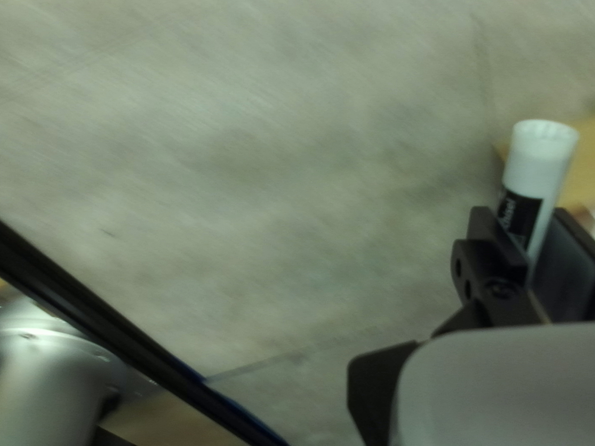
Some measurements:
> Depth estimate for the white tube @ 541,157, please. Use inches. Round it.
Somewhere near 5 inches.
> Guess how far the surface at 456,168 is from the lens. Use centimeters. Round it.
Estimated at 28 centimeters.
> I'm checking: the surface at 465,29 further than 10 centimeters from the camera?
yes
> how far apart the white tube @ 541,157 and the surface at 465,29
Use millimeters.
They're about 123 millimeters apart.
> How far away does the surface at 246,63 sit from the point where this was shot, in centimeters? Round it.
Looks like 23 centimeters.
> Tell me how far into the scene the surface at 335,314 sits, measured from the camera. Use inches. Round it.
Maybe 15 inches.
